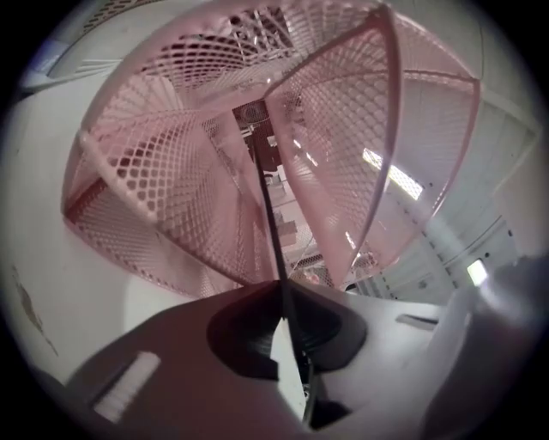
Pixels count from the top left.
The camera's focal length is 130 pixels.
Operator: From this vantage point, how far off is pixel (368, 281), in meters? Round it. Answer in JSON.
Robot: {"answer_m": 3.31}
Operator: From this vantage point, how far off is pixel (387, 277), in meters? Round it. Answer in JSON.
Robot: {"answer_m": 2.48}
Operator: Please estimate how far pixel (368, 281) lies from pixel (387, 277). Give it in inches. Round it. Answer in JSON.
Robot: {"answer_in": 38}
